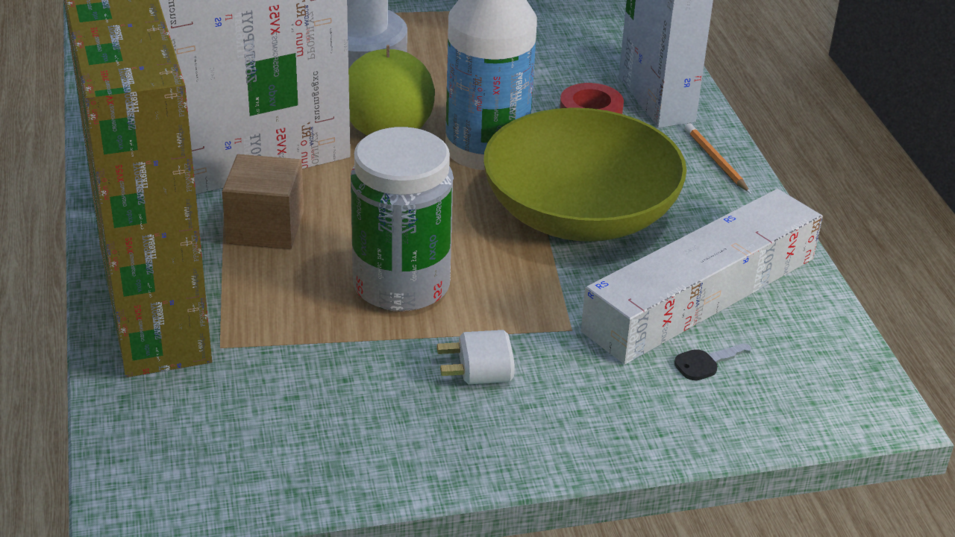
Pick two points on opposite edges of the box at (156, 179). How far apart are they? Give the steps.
Real span: about 6.1 cm
Endpoints: (92, 189), (193, 174)
Apparent span = sqrt((193 - 92)^2 + (189 - 174)^2) = 102 px
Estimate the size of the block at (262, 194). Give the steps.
Real span: about 6.6 cm
Endpoints: (259, 245), (266, 157)
Apparent span = sqrt((266 - 259)^2 + (245 - 157)^2) = 88 px
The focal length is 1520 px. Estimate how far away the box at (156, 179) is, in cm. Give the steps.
Depth = focal length * real span / apparent span = 1520 * 6.1 / 102 = 90.9 cm
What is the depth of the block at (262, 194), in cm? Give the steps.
Depth = focal length * real span / apparent span = 1520 * 6.6 / 88 = 114.0 cm
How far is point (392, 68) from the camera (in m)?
1.202
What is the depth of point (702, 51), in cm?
123.9
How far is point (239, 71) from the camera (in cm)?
112.8
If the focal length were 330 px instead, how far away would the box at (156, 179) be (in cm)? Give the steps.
Depth = focal length * real span / apparent span = 330 * 6.1 / 102 = 19.7 cm
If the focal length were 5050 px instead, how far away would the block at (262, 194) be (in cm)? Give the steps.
Depth = focal length * real span / apparent span = 5050 * 6.6 / 88 = 378.8 cm
